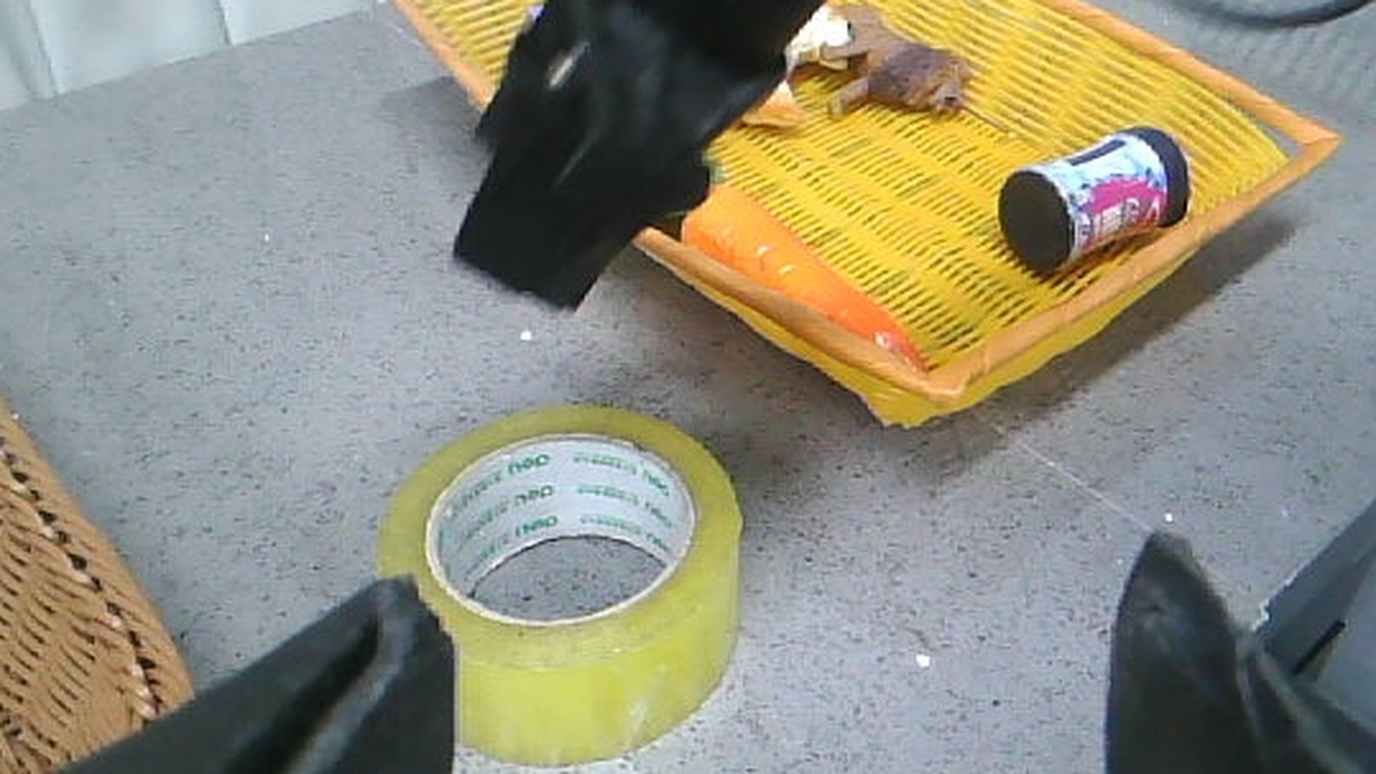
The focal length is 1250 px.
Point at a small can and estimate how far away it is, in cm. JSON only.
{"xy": [1093, 195], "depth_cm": 54.6}
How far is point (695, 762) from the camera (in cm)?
38.3
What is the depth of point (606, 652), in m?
0.354
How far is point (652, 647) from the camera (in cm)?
36.0
